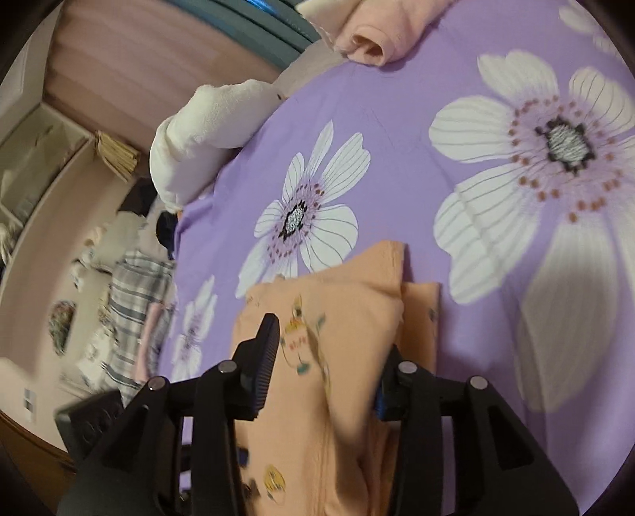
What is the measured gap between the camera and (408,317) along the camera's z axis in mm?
120

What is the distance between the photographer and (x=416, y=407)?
2.33 inches

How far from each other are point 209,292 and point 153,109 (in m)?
1.38

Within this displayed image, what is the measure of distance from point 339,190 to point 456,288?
161 millimetres

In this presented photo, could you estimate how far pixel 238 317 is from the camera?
22.5cm

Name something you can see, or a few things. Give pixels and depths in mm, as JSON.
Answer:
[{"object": "peach garment", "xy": [341, 317], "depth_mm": 118}, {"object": "white rolled cloth", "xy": [206, 131], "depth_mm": 347}]

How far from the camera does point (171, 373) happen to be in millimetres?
433

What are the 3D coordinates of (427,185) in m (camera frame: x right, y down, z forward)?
(0.076, -0.052, 0.152)

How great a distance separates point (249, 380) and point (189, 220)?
610 mm

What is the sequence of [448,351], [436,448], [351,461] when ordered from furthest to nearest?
[448,351]
[351,461]
[436,448]

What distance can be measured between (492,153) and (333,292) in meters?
0.14

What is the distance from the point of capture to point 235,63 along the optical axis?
848mm

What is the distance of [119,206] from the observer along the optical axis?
1185mm

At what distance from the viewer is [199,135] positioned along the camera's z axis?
350 mm

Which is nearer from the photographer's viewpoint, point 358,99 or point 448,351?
point 448,351

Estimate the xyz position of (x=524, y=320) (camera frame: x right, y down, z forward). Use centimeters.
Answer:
(9.2, 2.7, 7.7)

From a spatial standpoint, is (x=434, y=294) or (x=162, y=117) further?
(x=162, y=117)

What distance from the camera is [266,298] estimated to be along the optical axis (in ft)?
0.64
